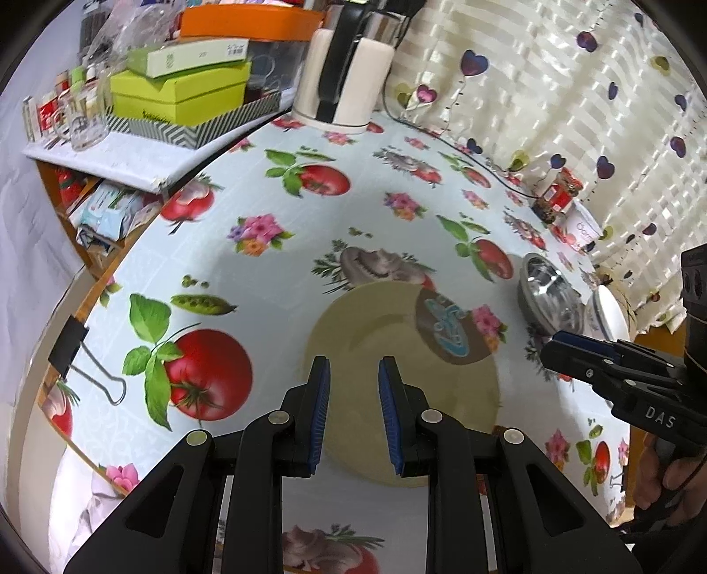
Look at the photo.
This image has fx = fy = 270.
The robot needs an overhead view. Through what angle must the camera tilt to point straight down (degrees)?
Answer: 38°
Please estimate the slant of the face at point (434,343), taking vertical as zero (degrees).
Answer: 74°
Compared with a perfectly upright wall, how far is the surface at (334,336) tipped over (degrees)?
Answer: 70°
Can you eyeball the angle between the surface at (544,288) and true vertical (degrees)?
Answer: 22°
